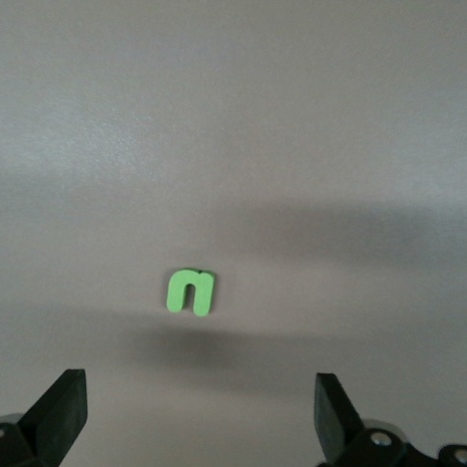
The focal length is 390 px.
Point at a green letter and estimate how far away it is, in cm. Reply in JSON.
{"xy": [185, 278], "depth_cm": 21.0}
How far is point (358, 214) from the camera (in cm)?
21.1
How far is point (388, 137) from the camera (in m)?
0.20
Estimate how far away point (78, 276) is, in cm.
21.8
